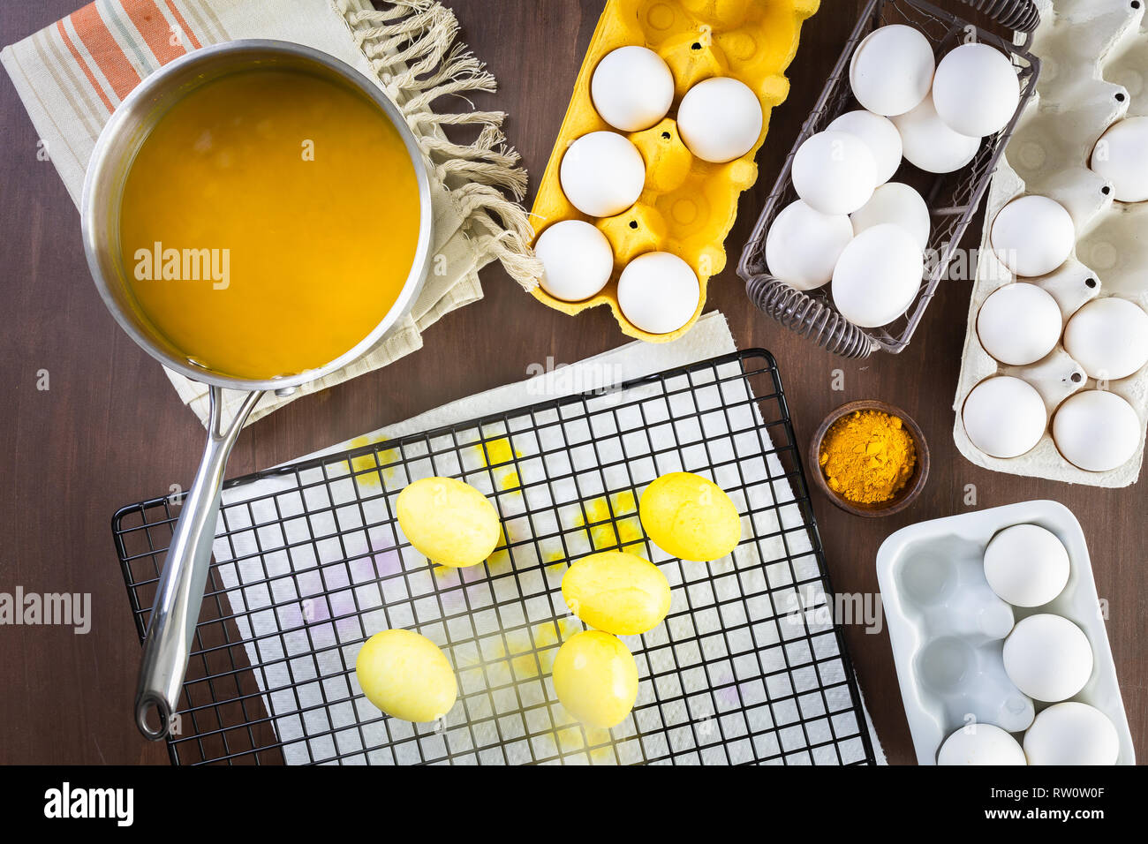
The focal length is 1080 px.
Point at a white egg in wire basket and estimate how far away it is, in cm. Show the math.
Position in the image: (877, 275)
Opposite edges: (852, 321), (902, 229)
Apparent size = sqrt((902 - 852)^2 + (321 - 229)^2) = 105 px
True size: about 5.4 cm
Depth = focal length * true size / apparent size = 1080 * 5.4 / 105 = 55.5 cm
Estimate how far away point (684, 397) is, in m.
0.623
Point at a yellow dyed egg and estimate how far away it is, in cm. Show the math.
Position in the image: (616, 592)
Opposite edges: (562, 580), (668, 604)
Apparent size = sqrt((668 - 562)^2 + (604 - 580)^2) = 109 px
True size: about 5.5 cm
Depth = focal length * true size / apparent size = 1080 * 5.5 / 109 = 54.5 cm
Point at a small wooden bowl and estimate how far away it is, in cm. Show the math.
Position in the image: (908, 486)
Opposite edges: (814, 434), (923, 488)
Apparent size = sqrt((923 - 814)^2 + (488 - 434)^2) = 122 px
True size: about 6.9 cm
Depth = focal length * true size / apparent size = 1080 * 6.9 / 122 = 61.1 cm
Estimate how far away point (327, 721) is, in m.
0.611
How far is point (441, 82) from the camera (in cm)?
63.6
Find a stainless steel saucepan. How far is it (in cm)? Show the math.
Position in the image: (144, 333)
Opposite edges: (161, 735), (241, 41)
Apparent size = sqrt((241 - 161)^2 + (735 - 41)^2) = 699 px
True size: about 31.1 cm
Depth = focal length * true size / apparent size = 1080 * 31.1 / 699 = 48.1 cm
